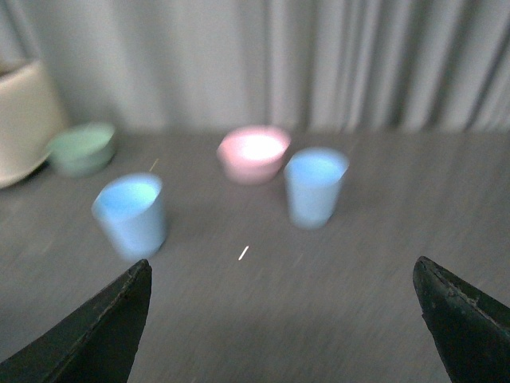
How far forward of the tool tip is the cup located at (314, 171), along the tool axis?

12.7 inches

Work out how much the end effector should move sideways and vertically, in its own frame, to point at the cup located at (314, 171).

2.9 inches right, 4.9 inches down

